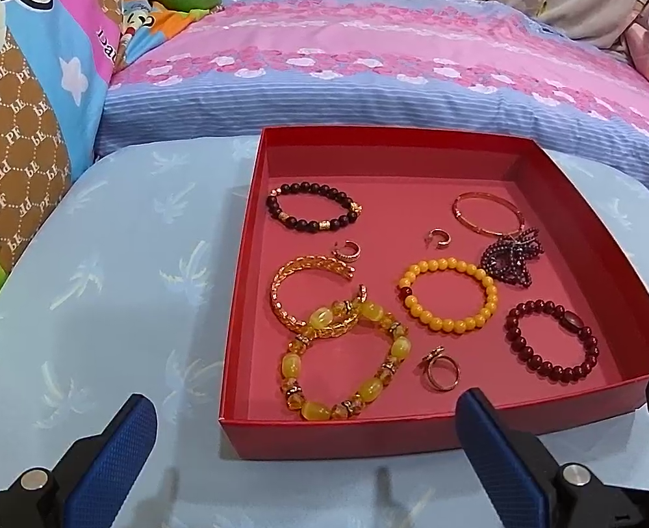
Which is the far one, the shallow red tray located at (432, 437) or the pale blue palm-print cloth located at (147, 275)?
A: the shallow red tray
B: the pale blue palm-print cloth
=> B
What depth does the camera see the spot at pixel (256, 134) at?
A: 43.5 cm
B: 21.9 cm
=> A
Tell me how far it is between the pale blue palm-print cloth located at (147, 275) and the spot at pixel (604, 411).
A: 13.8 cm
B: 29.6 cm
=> B
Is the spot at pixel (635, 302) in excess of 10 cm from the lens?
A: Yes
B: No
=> A
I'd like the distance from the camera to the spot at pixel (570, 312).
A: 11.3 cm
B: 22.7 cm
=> B
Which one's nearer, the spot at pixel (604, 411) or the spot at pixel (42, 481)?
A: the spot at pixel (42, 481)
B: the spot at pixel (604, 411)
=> A
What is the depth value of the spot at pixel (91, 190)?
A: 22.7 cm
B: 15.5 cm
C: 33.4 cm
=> C
